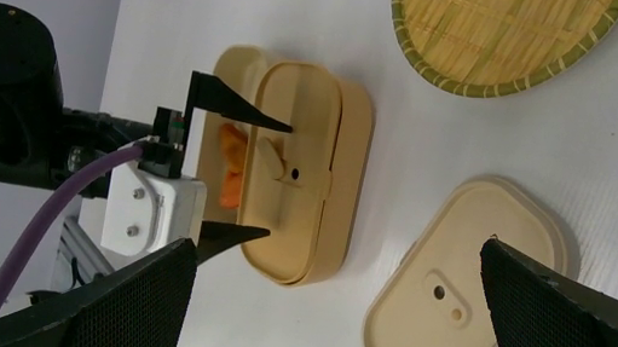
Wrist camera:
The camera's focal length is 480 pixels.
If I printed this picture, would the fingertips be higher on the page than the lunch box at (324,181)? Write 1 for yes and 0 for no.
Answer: 0
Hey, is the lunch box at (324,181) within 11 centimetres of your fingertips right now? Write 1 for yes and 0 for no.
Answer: 0
